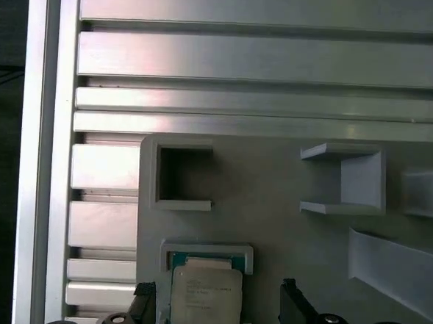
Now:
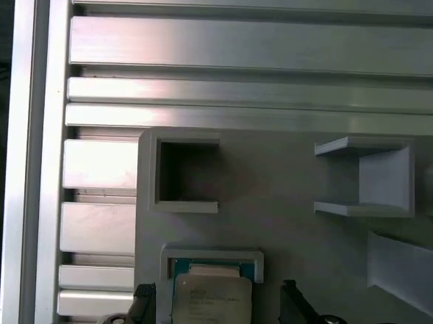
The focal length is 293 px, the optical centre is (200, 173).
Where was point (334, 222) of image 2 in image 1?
[318, 220]
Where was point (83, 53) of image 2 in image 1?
[90, 65]
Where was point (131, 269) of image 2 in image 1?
[134, 262]
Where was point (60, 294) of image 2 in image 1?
[68, 286]
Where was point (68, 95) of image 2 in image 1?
[76, 104]
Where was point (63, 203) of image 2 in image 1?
[71, 202]
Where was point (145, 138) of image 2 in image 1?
[146, 143]
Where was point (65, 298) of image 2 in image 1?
[72, 289]
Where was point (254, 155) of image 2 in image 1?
[246, 159]
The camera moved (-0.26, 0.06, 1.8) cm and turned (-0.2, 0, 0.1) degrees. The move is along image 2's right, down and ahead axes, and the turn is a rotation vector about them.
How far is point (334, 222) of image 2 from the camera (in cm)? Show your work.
Same point in image 1: (318, 220)
Lens distortion: small
With the camera's turn undone = (318, 220) rotated by (0.2, 0, -0.1) degrees = (318, 219)
Parallax in x = 318 - 334 = -16 px
Pixels from centre = 318 - 200 = 118 px
Depth = (focal length * move right - pixels from centre * move ahead) / parallax = (293 * (-0.26) - 118 * 1.8) / (-16) = (-76.18 - 212.4) / (-16) = -288.58 / (-16) = 18.0 cm
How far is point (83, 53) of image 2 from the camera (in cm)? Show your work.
Same point in image 1: (90, 65)
Lens distortion: small
With the camera's turn undone = (90, 65) rotated by (0.2, 0, -0.1) degrees = (90, 64)
Parallax in y = 64 - 53 = 11 px
Pixels from centre = 64 - 173 = -109 px
Depth = (focal length * move down - pixels from centre * move ahead) / parallax = (293 * 0.06 - (-109) * 1.8) / 11 = (17.58 - (-196.2)) / 11 = 213.78 / 11 = 19.4 cm
